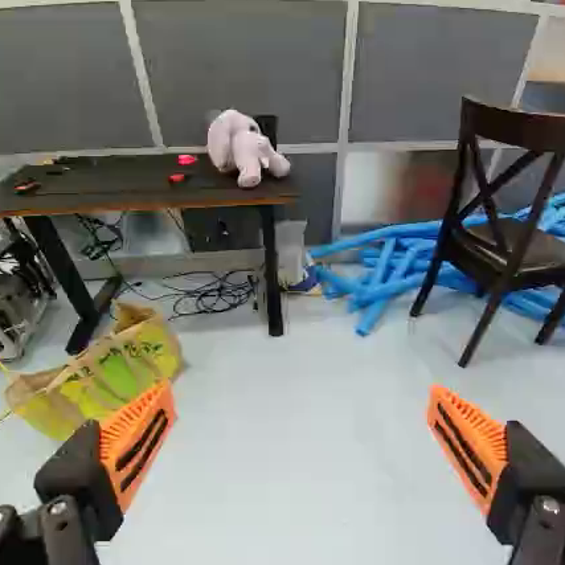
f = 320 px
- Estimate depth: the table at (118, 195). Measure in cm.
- 102.7 cm
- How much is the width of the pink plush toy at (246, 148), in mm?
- 263 mm
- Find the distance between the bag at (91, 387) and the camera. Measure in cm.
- 99.3 cm
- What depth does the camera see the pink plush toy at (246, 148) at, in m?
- 1.052 m
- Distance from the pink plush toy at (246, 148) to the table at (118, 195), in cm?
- 44.7 cm
